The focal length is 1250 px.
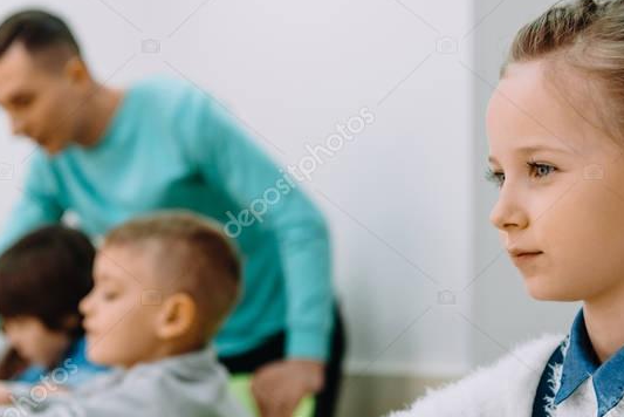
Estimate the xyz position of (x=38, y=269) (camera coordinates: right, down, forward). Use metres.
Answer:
(-0.54, 0.12, 2.44)

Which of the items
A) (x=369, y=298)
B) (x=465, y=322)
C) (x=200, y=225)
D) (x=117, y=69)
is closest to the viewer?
(x=200, y=225)

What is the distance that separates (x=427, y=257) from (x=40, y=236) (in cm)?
84

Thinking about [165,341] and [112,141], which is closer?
[165,341]

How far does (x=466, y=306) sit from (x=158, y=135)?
771 millimetres

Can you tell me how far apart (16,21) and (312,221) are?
776 mm

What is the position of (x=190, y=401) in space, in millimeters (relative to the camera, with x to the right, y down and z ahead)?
(-156, 247, 1591)

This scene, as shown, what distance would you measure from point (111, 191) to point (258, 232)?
35 cm

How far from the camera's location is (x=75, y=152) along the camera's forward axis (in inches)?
111

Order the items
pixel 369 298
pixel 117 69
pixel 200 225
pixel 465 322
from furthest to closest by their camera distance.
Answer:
pixel 117 69, pixel 369 298, pixel 465 322, pixel 200 225

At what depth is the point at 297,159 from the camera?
323 centimetres

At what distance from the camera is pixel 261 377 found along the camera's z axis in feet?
8.35

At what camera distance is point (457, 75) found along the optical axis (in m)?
2.59

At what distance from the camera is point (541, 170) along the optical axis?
3.00ft

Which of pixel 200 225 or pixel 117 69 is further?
pixel 117 69

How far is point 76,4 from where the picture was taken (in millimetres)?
4458

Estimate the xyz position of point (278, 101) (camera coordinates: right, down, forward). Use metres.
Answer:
(-0.09, -0.29, 3.36)

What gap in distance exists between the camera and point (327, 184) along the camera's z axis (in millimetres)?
3172

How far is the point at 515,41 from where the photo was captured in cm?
104

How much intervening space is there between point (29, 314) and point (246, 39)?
136 cm

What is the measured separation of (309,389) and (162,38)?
1973mm

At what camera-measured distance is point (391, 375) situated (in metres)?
2.88

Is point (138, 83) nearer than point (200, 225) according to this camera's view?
No
